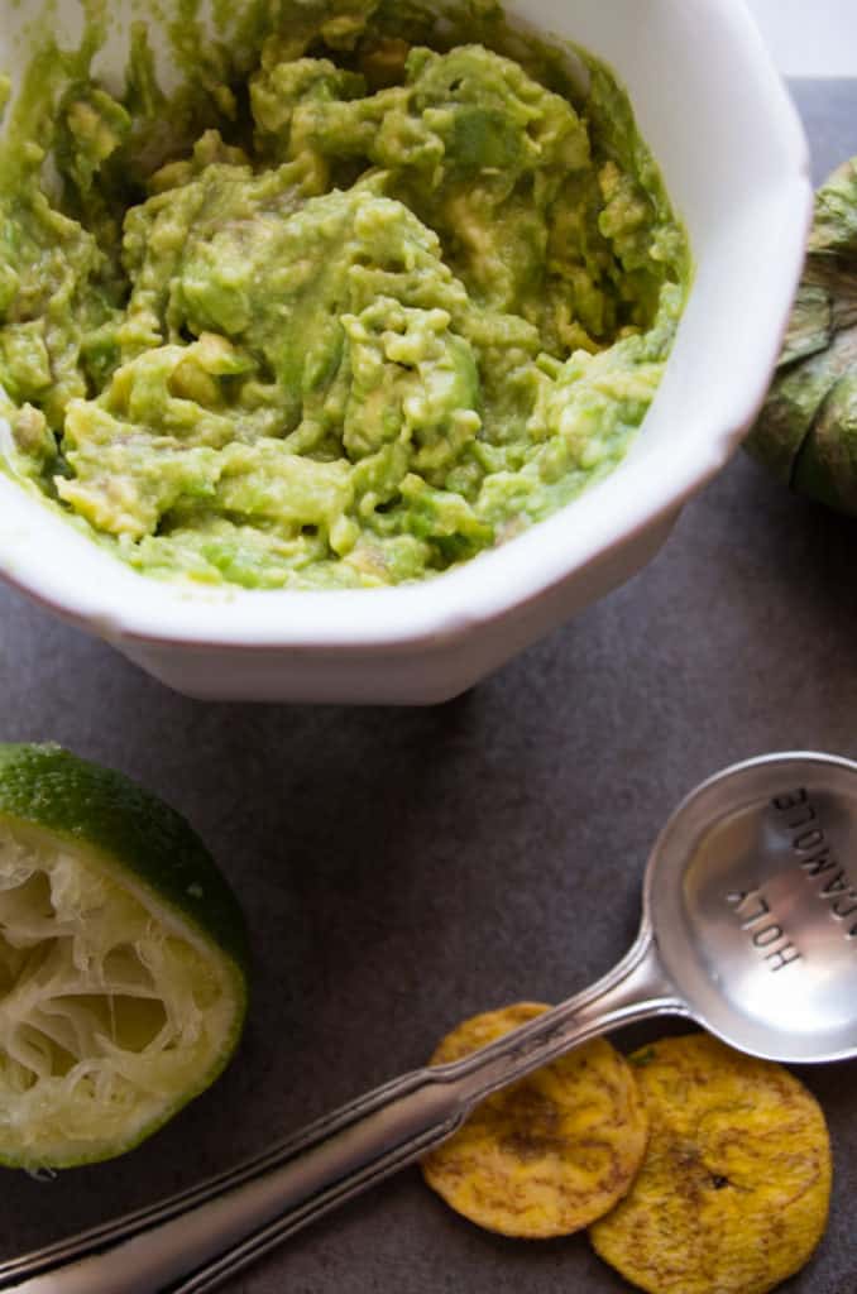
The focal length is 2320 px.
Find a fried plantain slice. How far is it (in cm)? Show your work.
Pixel: (541, 1137)
Edges: (474, 1221), (613, 1049)
Apparent span = sqrt((613 - 474)**2 + (1221 - 1049)**2) = 221 px
Actual span ~ 2.8 cm
Depth = focal length * actual span / apparent span = 2320 * 2.8 / 221 = 29.4 cm
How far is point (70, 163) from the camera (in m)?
0.284
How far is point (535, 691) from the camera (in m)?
0.317
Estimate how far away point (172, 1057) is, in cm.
28.6
